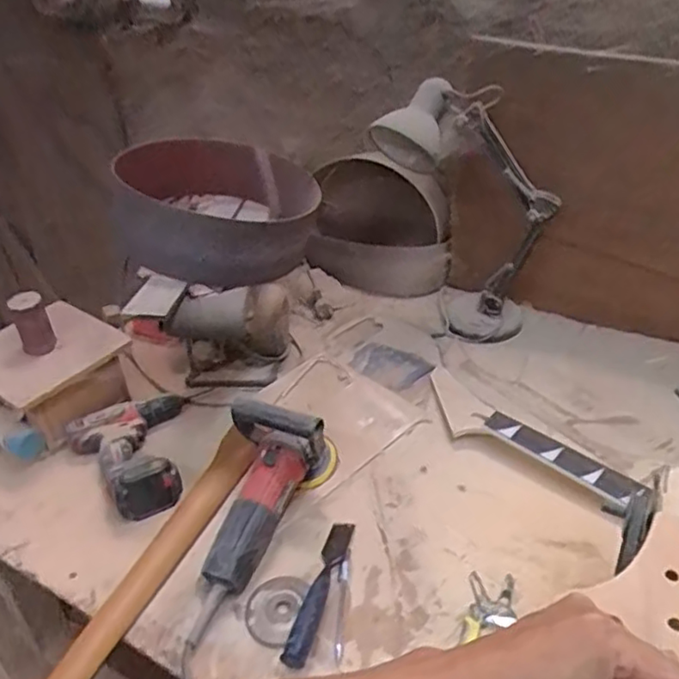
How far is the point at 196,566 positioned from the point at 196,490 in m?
0.110

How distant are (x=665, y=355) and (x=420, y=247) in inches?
19.07

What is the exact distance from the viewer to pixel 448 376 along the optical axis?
109.4 cm

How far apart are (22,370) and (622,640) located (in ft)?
2.947

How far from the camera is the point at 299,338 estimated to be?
1.192 metres

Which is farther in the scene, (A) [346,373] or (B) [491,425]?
(A) [346,373]

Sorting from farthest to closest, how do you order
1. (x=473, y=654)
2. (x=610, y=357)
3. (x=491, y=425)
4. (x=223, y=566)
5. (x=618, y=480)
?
(x=610, y=357)
(x=491, y=425)
(x=618, y=480)
(x=223, y=566)
(x=473, y=654)

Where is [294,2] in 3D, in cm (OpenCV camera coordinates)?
(-8.0, -59.8, 112.5)

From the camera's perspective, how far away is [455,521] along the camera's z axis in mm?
854

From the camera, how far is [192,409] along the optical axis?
1.055m

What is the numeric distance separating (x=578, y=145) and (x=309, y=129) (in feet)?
1.854

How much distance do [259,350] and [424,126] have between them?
45.8 cm

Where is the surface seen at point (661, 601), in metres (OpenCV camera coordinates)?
(0.221, 0.180, 0.436)

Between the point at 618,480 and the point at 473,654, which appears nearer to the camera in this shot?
the point at 473,654

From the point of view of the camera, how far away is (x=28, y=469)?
96.3 centimetres

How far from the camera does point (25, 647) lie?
1.511 metres

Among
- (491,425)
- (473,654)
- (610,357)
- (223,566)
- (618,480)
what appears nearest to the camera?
(473,654)

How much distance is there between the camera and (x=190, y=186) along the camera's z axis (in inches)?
46.45

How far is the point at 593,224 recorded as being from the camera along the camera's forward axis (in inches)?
39.61

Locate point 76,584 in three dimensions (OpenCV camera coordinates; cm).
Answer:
(-33.1, 30.9, 79.8)

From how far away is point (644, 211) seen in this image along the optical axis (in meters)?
0.955

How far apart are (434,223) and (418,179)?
10.2cm

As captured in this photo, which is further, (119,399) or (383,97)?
(383,97)
